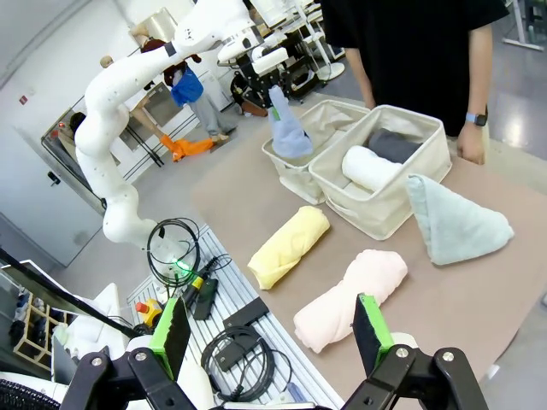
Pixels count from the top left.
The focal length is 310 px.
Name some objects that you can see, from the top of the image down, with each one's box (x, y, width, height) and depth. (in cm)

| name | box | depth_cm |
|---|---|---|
| blue bag | [171, 67, 32, 40] | 291.7 |
| beige fabric storage basket | [262, 100, 108, 105] | 97.0 |
| beige fabric storage basket | [309, 105, 143, 135] | 60.1 |
| smartwatch | [466, 110, 22, 17] | 62.6 |
| dark gray rolled towel | [368, 128, 53, 36] | 71.6 |
| orange cloth | [160, 135, 54, 27] | 387.9 |
| white rolled towel | [342, 146, 61, 45] | 73.8 |
| yellow rolled towel | [248, 206, 82, 84] | 70.6 |
| pink rolled towel | [293, 249, 115, 105] | 53.2 |

